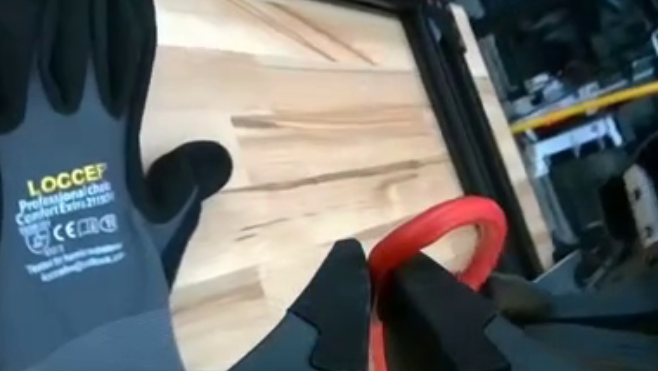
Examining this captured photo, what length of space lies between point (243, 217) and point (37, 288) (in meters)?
0.13

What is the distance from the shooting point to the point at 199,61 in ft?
1.09

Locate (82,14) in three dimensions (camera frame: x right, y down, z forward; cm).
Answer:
(-9.7, -6.7, 21.3)

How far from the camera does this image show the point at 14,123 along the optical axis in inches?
7.56

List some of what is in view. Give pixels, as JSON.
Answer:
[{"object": "red cord", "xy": [380, 356]}]

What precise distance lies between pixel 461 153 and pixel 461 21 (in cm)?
22.8

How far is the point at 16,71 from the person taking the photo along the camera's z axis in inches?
7.57

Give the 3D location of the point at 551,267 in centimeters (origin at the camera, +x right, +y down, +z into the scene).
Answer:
(23.0, 8.5, 59.1)

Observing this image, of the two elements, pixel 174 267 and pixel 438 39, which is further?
pixel 438 39

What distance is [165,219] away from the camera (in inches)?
9.98

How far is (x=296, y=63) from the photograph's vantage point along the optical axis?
40.6 centimetres

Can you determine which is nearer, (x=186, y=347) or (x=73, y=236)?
(x=73, y=236)

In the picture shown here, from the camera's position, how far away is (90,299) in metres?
0.22

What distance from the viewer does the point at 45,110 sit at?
0.663 ft

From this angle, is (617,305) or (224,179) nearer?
(617,305)

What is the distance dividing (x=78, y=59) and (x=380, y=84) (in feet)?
1.03

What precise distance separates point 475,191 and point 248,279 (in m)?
0.30

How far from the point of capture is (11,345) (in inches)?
7.53
